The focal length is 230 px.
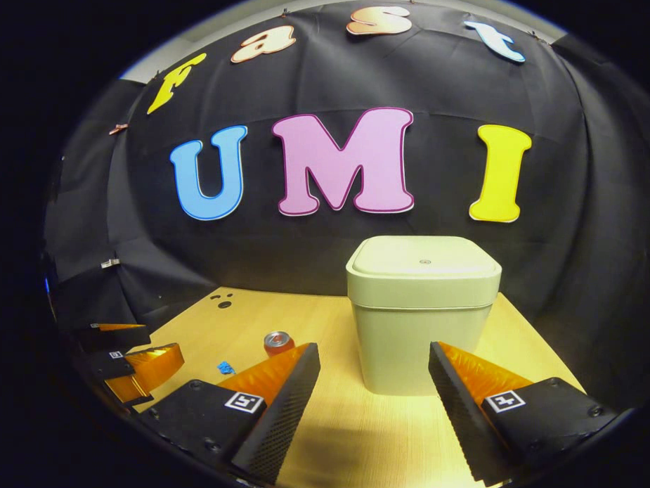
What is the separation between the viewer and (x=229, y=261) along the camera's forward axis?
77.8cm

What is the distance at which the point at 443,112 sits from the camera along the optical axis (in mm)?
394

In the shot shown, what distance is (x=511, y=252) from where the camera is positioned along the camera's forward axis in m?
0.484

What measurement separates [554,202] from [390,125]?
0.525m

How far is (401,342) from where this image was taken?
0.261m

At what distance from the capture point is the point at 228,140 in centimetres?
55.0

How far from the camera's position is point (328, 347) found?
49.8 centimetres

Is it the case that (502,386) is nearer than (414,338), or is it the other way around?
(502,386)

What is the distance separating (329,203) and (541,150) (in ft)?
2.008

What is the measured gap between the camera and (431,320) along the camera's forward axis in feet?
0.776

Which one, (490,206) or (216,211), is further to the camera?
(216,211)

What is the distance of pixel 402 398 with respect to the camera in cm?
30.4

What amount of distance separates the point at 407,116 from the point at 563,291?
77.7 centimetres

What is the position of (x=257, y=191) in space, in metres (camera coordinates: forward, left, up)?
(0.613, 0.197, 0.167)

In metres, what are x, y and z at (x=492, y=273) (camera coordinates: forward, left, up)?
(0.203, -0.186, -0.037)

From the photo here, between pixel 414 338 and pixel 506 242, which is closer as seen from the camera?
pixel 414 338

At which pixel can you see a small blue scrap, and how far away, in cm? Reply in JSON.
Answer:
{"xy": [226, 368], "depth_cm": 43.2}

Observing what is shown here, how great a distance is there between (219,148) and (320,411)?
0.765 metres
